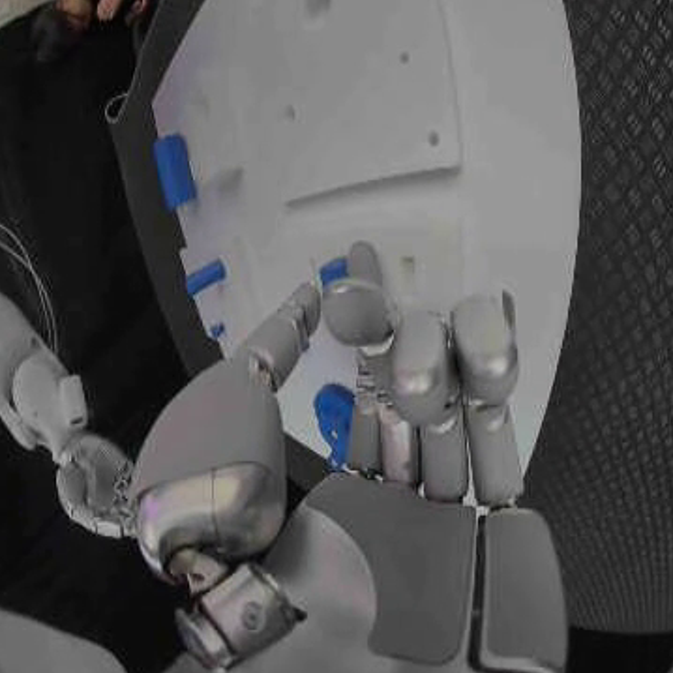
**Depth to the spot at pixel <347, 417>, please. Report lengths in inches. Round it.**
7 in

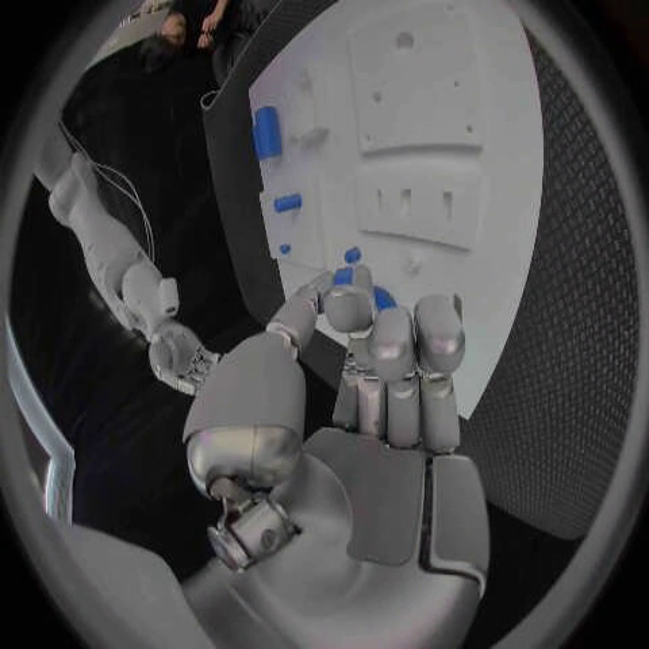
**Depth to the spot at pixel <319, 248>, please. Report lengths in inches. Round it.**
9 in

